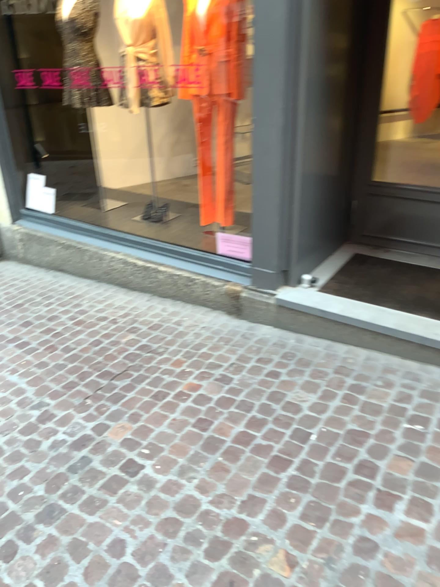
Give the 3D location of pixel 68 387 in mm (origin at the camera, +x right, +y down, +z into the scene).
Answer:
(-830, 554, 2678)

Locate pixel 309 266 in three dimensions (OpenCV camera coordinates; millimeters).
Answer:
(606, -142, 3254)

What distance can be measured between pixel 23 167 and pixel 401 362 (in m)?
3.64

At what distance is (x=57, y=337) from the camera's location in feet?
10.5

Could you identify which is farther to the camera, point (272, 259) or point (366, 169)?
point (366, 169)

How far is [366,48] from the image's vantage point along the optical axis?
3121 millimetres

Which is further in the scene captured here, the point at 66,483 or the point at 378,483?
the point at 66,483

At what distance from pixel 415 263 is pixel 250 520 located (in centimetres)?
218

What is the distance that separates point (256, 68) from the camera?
8.25 feet

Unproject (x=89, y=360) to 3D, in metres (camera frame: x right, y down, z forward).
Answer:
(-0.78, 0.44, 2.92)

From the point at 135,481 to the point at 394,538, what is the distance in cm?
102

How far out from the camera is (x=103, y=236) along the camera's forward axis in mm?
3928

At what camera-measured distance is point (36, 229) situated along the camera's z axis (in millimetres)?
4184

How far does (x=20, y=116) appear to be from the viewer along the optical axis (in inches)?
172

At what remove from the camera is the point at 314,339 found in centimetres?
285

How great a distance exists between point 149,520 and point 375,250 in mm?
2477

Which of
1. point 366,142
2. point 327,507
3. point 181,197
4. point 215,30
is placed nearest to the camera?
point 327,507

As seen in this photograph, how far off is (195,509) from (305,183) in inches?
75.8

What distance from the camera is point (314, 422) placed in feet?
7.37

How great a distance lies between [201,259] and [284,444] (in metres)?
1.56

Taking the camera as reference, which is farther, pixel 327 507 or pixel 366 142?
pixel 366 142

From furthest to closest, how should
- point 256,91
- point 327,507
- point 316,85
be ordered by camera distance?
point 316,85 → point 256,91 → point 327,507

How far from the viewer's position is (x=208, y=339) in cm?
300
